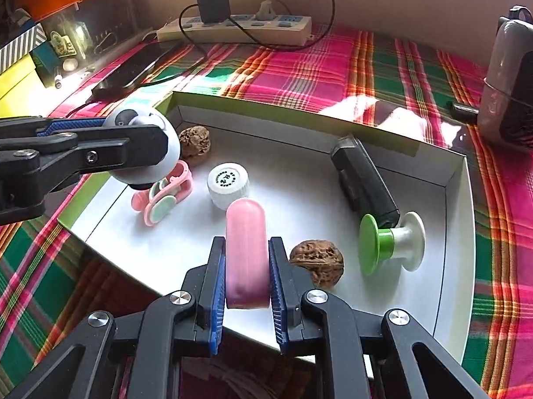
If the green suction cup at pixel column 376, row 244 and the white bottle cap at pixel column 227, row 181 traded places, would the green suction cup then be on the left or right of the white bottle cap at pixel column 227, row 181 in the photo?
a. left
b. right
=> a.
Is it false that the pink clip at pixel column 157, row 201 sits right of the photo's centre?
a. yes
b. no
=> a.
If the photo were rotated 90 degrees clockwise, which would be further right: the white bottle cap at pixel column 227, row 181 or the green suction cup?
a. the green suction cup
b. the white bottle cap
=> b.
